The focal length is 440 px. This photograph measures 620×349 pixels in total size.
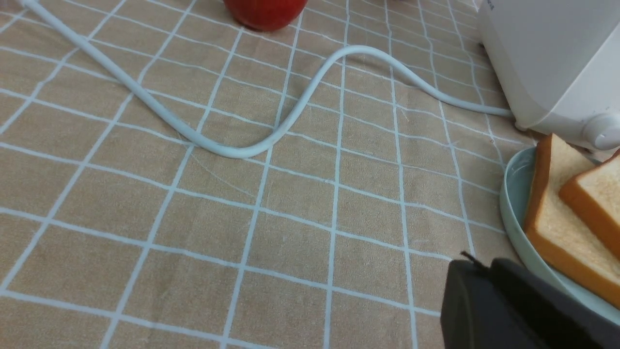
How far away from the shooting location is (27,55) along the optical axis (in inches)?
10.17

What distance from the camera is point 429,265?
26.8 cm

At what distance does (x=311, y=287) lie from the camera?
225 mm

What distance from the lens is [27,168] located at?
210mm

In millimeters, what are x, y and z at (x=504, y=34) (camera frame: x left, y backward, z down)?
(-199, -457, -151)

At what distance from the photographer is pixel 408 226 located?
0.929 ft

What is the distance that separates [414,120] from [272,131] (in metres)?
0.140

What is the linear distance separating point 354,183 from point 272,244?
82mm

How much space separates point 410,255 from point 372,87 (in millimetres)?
176

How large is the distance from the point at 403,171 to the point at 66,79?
22.7 cm

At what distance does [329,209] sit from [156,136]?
11.1cm

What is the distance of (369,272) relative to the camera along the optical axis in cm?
24.6

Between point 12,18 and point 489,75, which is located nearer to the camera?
point 12,18

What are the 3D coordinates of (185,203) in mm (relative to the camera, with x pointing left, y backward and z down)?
(67, -231, 12)

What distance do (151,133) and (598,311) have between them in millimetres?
296

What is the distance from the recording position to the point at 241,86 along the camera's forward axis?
317 millimetres

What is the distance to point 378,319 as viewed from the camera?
228 millimetres

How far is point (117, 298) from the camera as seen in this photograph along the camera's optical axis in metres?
0.186

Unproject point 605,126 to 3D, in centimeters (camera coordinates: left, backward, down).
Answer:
(-24.5, -36.9, -4.5)

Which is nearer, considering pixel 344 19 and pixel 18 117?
pixel 18 117

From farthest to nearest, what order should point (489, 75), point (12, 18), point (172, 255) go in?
1. point (489, 75)
2. point (12, 18)
3. point (172, 255)

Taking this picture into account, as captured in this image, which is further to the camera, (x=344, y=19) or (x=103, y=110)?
(x=344, y=19)

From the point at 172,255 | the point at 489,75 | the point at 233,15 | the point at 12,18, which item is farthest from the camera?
the point at 489,75
